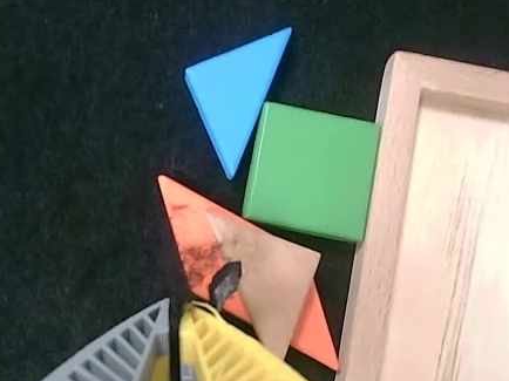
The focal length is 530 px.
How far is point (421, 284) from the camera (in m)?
0.156
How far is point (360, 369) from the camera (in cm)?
15.0
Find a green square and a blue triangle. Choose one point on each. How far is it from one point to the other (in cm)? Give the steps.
Green square: at (313, 158), depth ≈ 15.2 cm
Blue triangle: at (230, 83), depth ≈ 15.6 cm
Offset across the image ≈ 3.3 cm
Depth offset = 15.6 - 15.2 = 0.4 cm
Distance = √(offset across the image² + depth offset²) = √(3.3² + 0.4²) = 3.3 cm
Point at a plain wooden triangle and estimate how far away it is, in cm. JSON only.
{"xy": [279, 267], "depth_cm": 14.5}
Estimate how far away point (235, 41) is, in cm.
16.1
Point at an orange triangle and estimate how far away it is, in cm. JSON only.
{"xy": [201, 256], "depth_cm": 14.7}
